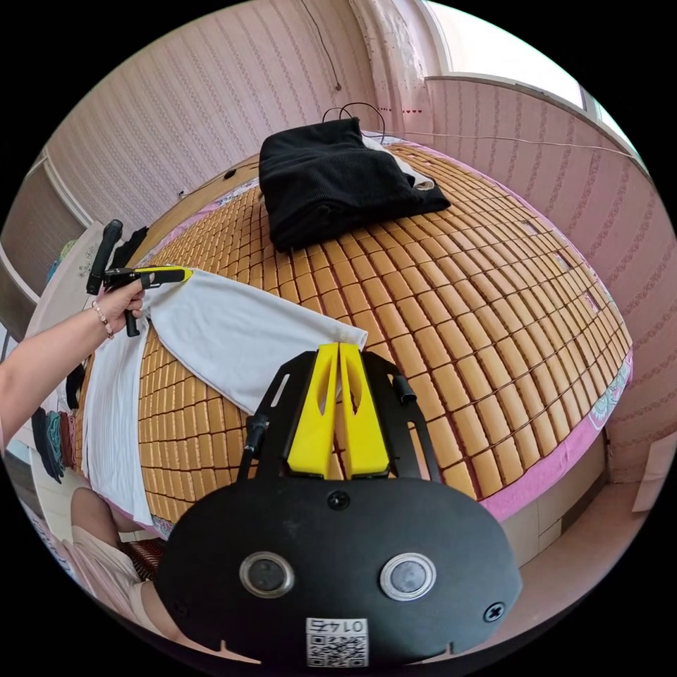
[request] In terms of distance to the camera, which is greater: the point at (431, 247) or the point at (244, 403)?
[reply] The point at (431, 247).
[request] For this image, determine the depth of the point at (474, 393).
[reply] 16.5 cm.
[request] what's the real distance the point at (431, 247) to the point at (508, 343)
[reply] 16.9 cm.
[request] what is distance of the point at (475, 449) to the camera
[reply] 14.3 cm.
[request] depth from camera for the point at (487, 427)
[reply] 14.8 cm.
